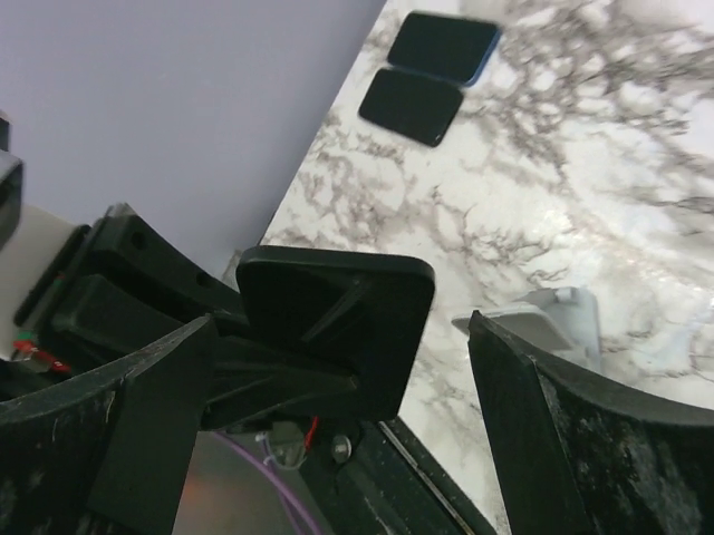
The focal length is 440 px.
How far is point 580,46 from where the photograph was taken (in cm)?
40.0

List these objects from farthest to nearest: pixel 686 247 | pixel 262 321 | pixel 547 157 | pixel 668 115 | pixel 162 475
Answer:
pixel 547 157 > pixel 668 115 > pixel 686 247 > pixel 262 321 > pixel 162 475

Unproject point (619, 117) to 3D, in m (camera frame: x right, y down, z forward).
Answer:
(0.219, -0.129, 0.366)

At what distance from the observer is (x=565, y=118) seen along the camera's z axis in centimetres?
39.8

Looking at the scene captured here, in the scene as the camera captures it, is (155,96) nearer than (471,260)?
No

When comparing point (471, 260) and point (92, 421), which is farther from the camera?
point (471, 260)

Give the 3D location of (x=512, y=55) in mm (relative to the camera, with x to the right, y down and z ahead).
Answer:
(157, -221, 447)

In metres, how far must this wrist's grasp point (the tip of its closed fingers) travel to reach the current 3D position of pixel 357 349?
0.04

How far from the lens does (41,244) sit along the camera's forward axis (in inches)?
6.36

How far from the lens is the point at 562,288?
1.142ft

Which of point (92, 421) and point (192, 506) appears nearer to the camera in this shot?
point (92, 421)

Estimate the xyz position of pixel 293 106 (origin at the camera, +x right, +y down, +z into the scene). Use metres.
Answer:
(-0.098, -0.243, 0.650)

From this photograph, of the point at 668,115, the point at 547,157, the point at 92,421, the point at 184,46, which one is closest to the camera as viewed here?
the point at 92,421

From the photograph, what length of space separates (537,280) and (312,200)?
342mm

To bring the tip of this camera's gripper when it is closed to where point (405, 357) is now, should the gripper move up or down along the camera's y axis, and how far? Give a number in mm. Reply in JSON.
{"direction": "down", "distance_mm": 19}

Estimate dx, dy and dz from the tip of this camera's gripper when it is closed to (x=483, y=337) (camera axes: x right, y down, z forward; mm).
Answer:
(43, 0, -20)

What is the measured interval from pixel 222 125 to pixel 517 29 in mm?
390

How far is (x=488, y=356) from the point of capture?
126 mm

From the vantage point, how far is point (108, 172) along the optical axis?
55.7 cm

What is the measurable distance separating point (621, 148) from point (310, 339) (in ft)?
1.06

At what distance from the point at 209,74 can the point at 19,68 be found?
0.20m

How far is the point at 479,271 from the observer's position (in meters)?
0.43

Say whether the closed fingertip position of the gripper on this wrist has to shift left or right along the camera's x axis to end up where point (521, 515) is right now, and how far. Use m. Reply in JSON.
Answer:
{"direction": "right", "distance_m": 0.044}

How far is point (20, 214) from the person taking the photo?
0.16m

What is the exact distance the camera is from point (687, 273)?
31.4 cm

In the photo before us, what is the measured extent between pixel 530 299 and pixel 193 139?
0.48 metres

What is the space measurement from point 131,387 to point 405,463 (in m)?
0.40
